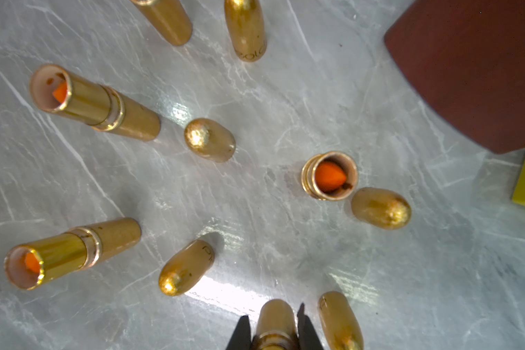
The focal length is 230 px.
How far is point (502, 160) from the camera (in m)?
0.134
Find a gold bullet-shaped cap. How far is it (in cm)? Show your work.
Pixel: (341, 327)
Opposite edges: (324, 335), (357, 321)
Apparent size = √((357 − 324)² + (335 − 321)²) = 36 px
Real size ≈ 1.8 cm
Depth = focal length × real size ÷ apparent size = 230 × 1.8 ÷ 36 = 11.5 cm
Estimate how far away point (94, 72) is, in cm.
14.2
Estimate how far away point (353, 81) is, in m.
0.135
